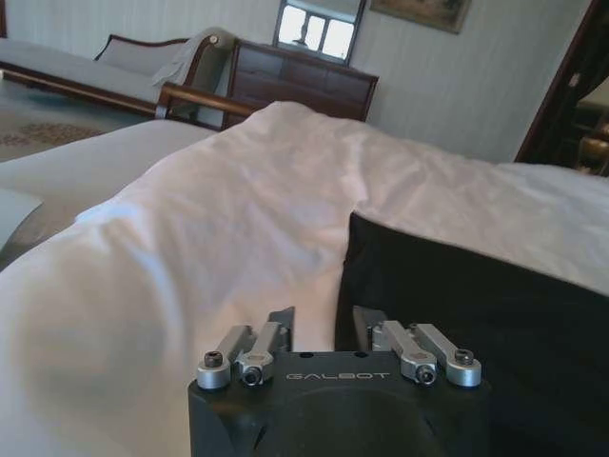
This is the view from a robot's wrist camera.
dist the surface at [261, 132] to the surface at [425, 285]:
20.3 inches
the surface at [445, 138] depth value:
140.6 inches
Euclidean the surface at [155, 35]–the surface at [308, 89]:
59.6 inches
the surface at [317, 298] distance from viewpoint:
13.2 inches
the surface at [261, 132] compared to the surface at [155, 35], nearer:
the surface at [261, 132]
